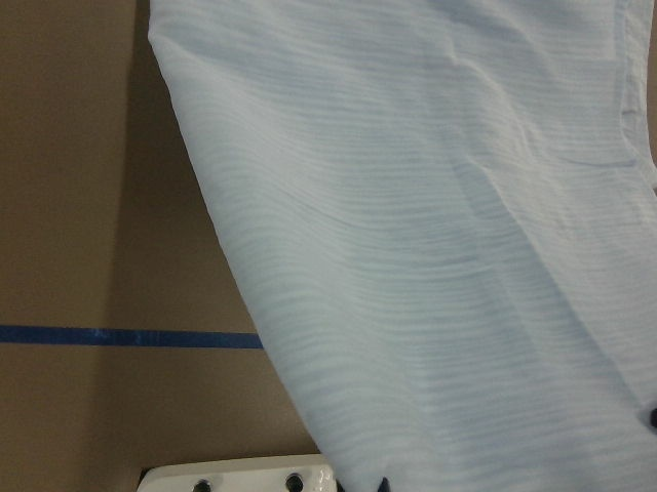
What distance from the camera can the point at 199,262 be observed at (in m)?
0.272

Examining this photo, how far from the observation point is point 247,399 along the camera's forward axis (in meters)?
0.284

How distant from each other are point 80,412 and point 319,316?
14.5 cm

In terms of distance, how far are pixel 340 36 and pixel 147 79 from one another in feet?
0.380

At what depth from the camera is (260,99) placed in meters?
0.265

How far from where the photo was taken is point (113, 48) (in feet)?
0.814

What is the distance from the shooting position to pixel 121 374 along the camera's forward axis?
0.260 m

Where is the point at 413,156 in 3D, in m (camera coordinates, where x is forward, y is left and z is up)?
(0.294, -0.052, 0.057)

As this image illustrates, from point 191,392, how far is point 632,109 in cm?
38.4

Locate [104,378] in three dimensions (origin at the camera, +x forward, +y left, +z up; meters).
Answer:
(0.257, 0.121, -0.070)

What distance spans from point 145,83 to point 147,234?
0.264ft

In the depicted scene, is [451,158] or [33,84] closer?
[33,84]

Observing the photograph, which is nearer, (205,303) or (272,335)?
(272,335)

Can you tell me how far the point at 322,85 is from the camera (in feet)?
0.934

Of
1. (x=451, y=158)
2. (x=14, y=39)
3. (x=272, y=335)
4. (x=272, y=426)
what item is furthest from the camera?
(x=451, y=158)

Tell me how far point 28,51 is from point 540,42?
32.0 cm

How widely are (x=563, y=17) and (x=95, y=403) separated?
1.295 ft

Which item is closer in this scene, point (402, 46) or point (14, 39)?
point (14, 39)

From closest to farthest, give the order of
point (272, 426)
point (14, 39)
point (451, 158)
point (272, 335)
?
point (272, 335) < point (14, 39) < point (272, 426) < point (451, 158)

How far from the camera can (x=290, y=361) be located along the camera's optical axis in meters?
0.203

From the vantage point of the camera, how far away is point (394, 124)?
0.301m

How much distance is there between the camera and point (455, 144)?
0.313m

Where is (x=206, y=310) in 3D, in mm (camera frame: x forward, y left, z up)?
(275, 70, -35)
